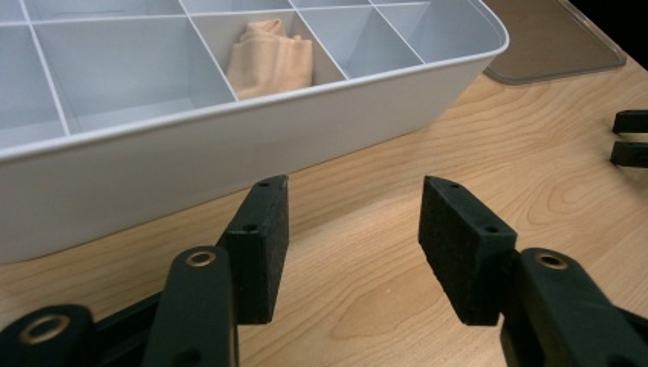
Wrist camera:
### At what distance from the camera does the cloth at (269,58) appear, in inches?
Roughly 6.7 inches.

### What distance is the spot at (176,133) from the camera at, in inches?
Roughly 4.3 inches.

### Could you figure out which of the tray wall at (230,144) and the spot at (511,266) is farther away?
The tray wall at (230,144).

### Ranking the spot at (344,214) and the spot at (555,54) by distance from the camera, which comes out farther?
The spot at (555,54).

